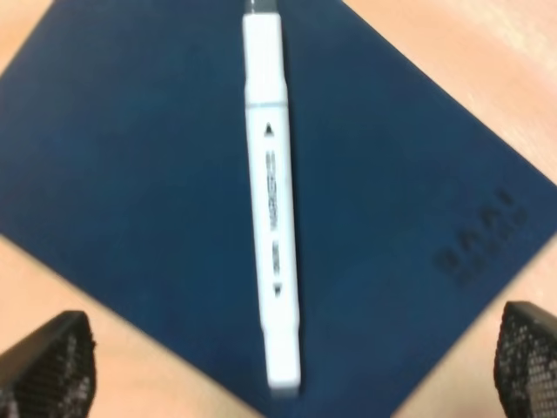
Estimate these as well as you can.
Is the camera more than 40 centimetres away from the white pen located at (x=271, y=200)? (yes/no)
No
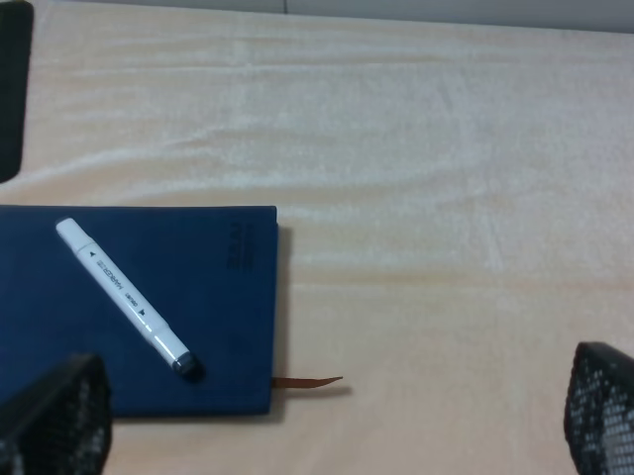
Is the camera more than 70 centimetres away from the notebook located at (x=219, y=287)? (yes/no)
No
